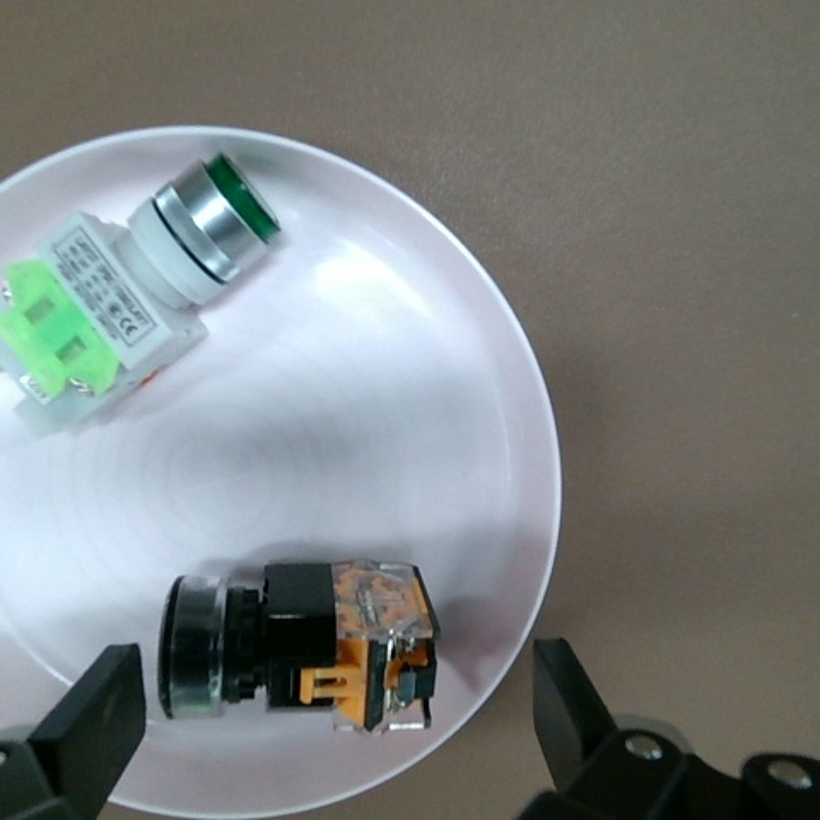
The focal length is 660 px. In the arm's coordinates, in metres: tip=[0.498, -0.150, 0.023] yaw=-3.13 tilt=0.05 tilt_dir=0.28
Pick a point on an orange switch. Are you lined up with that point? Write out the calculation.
Orange switch: pixel (301, 646)
Spot straight below the gripper: (337, 653)
Error right in the image ≈ -0.009 m
Error up in the image ≈ 0.004 m
Image right, in the arm's axes = (cos(yaw), sin(yaw)) = (cos(-3.13), sin(-3.13)) = (-1.000, -0.012)
Image up, in the arm's axes = (-sin(yaw), cos(yaw)) = (0.012, -1.000)
Move = error right × image right + error up × image up = -0.009 × (-1.000, -0.012) + 0.004 × (0.012, -1.000) = (0.009, -0.004) m
New position = tip + move = (0.498, -0.150) + (0.009, -0.004) = (0.507, -0.154) m
Length of the move = √(0.009² + (-0.004)²) = 0.010 m
Lined up (within 0.02 m)? 0.010 < 0.02, so yes
